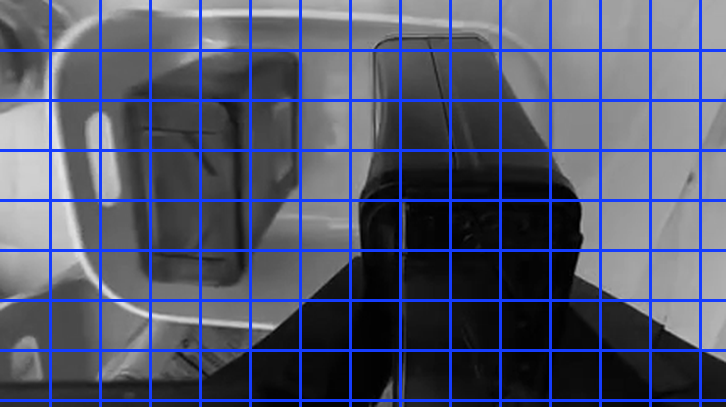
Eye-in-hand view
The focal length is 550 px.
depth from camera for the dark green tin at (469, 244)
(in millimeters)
I'd say 78 mm.

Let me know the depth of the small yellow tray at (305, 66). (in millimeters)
214 mm, roughly.

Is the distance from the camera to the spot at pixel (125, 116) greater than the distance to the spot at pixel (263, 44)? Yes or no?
no

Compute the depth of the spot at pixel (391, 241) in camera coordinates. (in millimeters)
79 mm from the camera.

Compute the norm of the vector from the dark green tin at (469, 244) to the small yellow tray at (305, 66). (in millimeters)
The distance is about 153 mm.

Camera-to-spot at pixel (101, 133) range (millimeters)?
Its depth is about 195 mm.

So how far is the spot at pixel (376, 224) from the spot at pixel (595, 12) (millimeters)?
Just about 167 mm.

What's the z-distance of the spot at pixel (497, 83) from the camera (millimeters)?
I'd estimate 109 mm.

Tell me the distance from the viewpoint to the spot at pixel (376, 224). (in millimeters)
It's 79 mm away.

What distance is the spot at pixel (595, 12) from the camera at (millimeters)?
About 200 mm from the camera.

